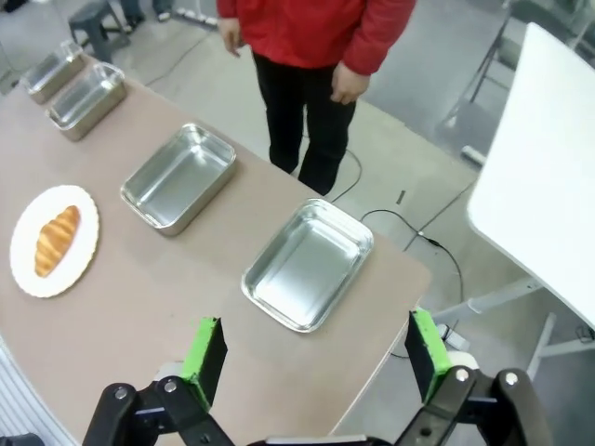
Between the surface at [574, 368] and the surface at [489, 137], the one lying at greater depth is the surface at [489, 137].
Between the surface at [134, 25] and the surface at [168, 190], the one lying at greater depth is the surface at [134, 25].
Between the surface at [385, 15] and the surface at [59, 14], the one lying at greater depth is the surface at [59, 14].
The estimated depth of the surface at [459, 231] from the camera is 1.53m.
The surface at [134, 25] and the surface at [168, 190] sit about 2.42m from each other.
A string stretched from the surface at [59, 14] to the surface at [385, 15] would measure 3.55m.
A string stretched from the surface at [459, 231] to the surface at [489, 137] would measure 0.74m.
